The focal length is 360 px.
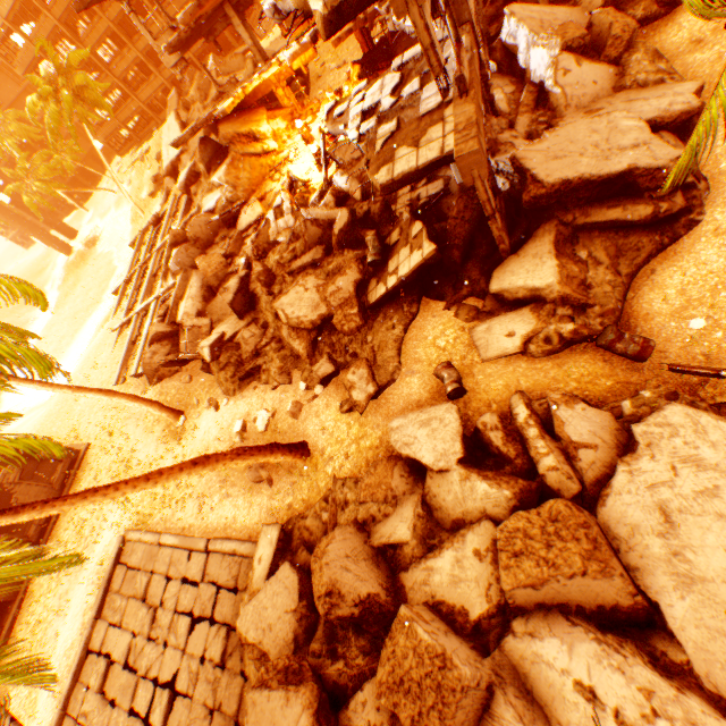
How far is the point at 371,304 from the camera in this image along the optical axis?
37.0 ft

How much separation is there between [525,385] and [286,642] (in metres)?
7.51

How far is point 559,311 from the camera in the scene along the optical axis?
27.3 ft

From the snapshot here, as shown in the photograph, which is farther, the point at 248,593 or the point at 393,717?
the point at 248,593

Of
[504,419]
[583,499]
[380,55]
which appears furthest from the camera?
[380,55]

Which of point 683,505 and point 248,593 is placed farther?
point 248,593

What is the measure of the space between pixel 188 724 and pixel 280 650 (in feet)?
15.0

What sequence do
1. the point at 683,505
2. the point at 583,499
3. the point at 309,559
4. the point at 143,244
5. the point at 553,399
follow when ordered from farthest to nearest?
the point at 143,244 > the point at 309,559 > the point at 553,399 > the point at 583,499 > the point at 683,505

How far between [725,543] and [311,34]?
18.8 metres

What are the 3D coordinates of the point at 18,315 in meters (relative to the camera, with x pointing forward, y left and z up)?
(51.00, 48.37, 6.61)

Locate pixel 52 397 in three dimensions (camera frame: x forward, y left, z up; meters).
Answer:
(32.97, 28.18, -3.14)

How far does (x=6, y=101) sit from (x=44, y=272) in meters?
23.2

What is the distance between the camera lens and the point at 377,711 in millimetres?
5395

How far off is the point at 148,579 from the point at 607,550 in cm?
1344

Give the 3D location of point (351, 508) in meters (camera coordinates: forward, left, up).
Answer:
(8.94, 0.29, -3.59)

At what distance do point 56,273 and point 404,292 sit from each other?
6307cm

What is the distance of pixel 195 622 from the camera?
1034 cm

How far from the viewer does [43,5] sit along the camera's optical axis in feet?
120

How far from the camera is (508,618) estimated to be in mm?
5480

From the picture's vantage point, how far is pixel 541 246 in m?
8.63

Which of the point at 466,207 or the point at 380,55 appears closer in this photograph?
the point at 466,207

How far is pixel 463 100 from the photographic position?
745 cm

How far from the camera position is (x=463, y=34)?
855cm
